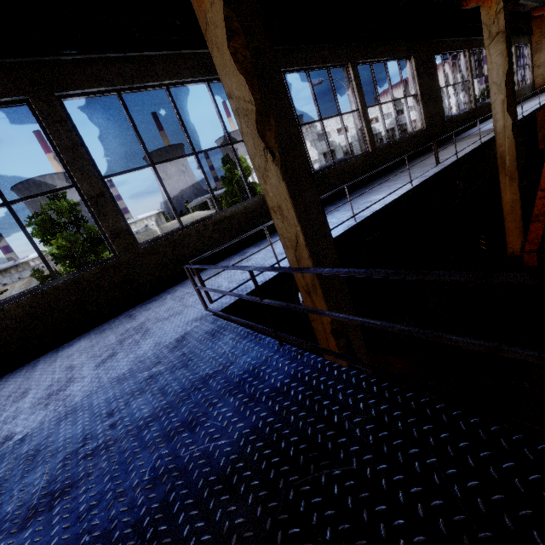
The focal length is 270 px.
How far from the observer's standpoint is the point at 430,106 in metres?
11.3

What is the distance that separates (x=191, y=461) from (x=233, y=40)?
11.7ft

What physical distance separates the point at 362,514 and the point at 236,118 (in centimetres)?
351

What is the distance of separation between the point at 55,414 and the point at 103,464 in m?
1.18

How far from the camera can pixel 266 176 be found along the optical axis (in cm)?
325

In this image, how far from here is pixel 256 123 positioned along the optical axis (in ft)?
9.75

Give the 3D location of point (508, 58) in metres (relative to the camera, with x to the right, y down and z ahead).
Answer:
(6.48, -5.87, 7.47)

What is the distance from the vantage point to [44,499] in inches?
60.4

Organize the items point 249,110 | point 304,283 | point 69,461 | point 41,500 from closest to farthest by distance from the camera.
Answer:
point 41,500 < point 69,461 < point 249,110 < point 304,283

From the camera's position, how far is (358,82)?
8516mm

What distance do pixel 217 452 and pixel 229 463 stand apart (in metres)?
0.11

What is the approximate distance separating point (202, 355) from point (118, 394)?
749 millimetres

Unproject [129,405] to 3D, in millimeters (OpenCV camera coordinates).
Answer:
(-1092, 1020, 2086)

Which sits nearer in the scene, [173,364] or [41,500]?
[41,500]

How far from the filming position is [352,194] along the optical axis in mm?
8023

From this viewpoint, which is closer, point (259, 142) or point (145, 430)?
point (145, 430)

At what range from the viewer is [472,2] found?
7.44 meters

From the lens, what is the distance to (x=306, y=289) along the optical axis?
3.71m

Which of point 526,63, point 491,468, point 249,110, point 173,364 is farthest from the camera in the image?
point 526,63

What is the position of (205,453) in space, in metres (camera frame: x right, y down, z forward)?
(-0.35, 0.94, 1.42)

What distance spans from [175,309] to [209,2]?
3.50 meters

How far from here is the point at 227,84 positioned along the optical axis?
3.01m

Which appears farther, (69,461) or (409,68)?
(409,68)
